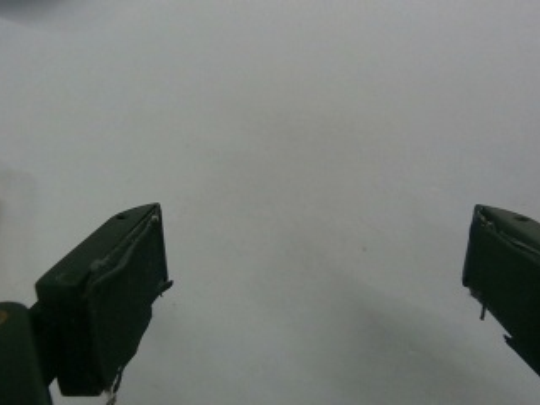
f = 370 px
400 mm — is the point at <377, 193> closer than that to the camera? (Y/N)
Y.

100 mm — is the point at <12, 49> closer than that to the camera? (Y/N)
N.

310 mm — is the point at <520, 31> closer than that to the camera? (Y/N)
Y.

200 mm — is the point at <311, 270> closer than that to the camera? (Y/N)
Y.

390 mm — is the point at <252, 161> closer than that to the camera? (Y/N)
Y.

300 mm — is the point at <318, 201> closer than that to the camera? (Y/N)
Y.

